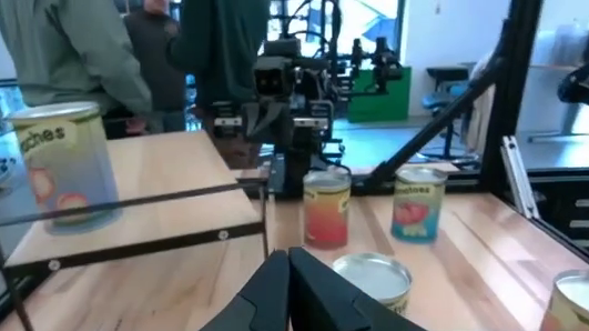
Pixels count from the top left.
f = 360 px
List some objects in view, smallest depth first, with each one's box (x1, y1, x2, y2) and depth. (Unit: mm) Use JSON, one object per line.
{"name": "tin can", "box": [8, 102, 120, 234], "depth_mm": 274}
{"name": "tin can", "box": [333, 253, 413, 315], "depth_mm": 305}
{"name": "wooden shelf", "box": [7, 132, 261, 267], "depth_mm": 465}
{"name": "tin can", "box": [303, 171, 351, 249], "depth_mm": 486}
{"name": "tin can", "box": [392, 167, 447, 243], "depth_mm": 494}
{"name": "green box", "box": [347, 67, 412, 122], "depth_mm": 3797}

